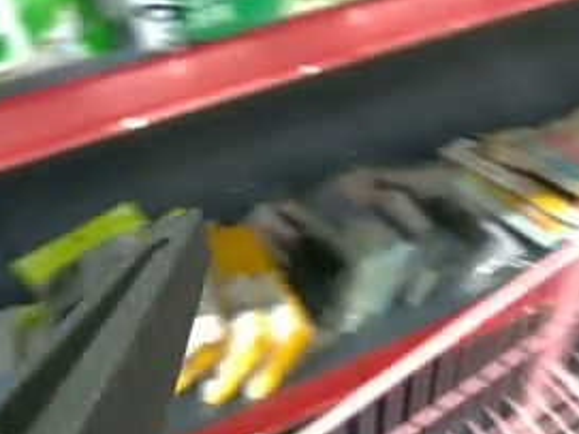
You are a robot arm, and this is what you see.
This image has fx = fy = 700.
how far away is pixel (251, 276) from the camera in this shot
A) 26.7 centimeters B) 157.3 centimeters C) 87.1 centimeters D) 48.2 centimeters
C

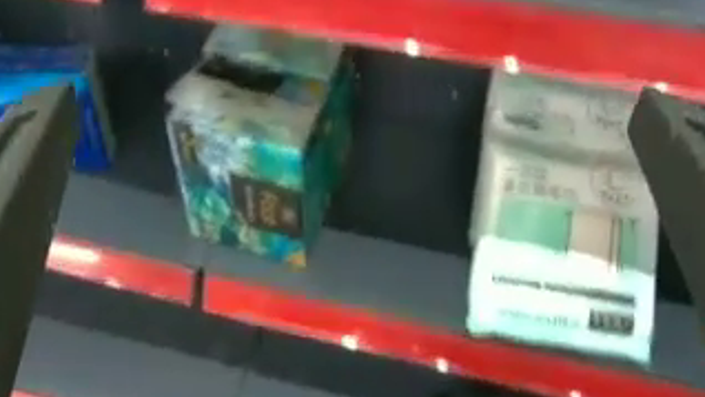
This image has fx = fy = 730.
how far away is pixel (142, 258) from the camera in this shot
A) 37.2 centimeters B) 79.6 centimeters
B

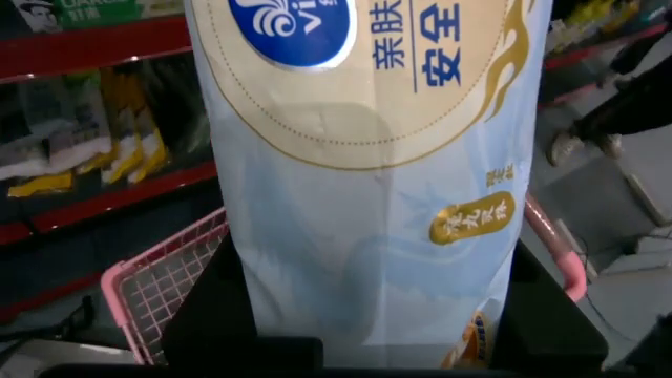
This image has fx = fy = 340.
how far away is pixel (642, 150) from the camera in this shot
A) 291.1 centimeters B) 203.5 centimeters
B

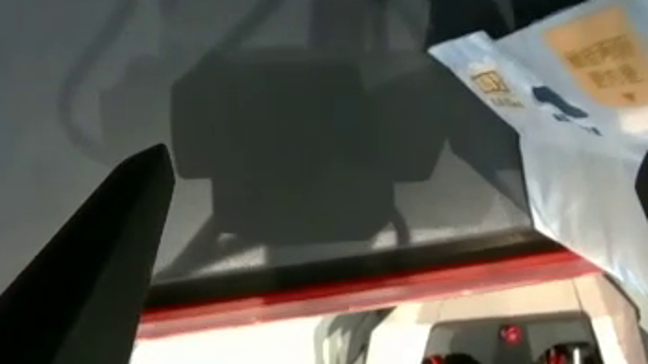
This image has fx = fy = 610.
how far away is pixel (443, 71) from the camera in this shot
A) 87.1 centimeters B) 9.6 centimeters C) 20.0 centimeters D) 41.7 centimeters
C

